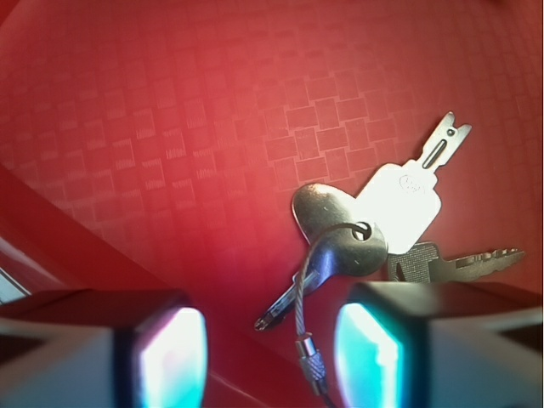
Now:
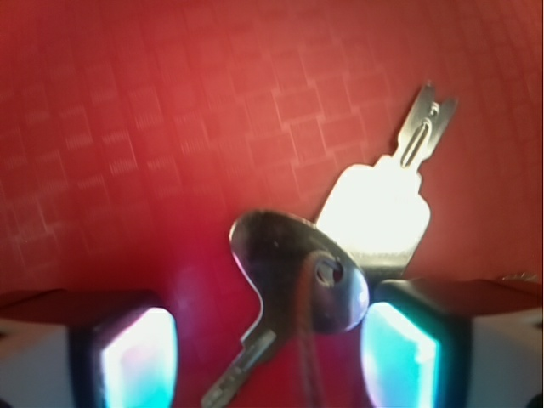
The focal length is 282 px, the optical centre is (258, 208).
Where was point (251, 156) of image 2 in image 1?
[316, 143]
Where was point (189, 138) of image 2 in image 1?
[273, 127]
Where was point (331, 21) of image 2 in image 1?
[377, 52]
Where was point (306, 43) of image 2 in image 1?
[359, 67]
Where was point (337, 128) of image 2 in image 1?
[378, 128]
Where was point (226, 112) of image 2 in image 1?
[300, 111]
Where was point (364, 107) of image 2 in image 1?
[397, 114]
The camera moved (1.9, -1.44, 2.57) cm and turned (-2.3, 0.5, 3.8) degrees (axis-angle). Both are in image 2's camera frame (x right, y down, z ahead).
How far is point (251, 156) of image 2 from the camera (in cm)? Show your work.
In image 1: (316, 143)
Lens distortion: small
Without the rotation = (316, 143) rotated by (2.3, -0.5, -3.8) degrees = (309, 127)
Shift in x = 309 − 251 = 58 px
Pixels from centre = 309 − 258 = 51 px
Depth = (focal length × move right − pixels from centre × move ahead) / shift = (282 × 1.9 − 51 × 2.57) / 58 = (535.8 − 131.07) / 58 = 404.73 / 58 = 7.0 cm
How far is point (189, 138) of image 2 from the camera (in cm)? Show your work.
In image 1: (273, 127)
Lens distortion: small
Without the rotation = (273, 127) rotated by (2.3, -0.5, -3.8) degrees = (265, 114)
Shift in x = 265 − 189 = 76 px
Pixels from centre = 265 − 258 = 7 px
Depth = (focal length × move right − pixels from centre × move ahead) / shift = (282 × 1.9 − 7 × 2.57) / 76 = (535.8 − 17.99) / 76 = 517.81 / 76 = 6.8 cm
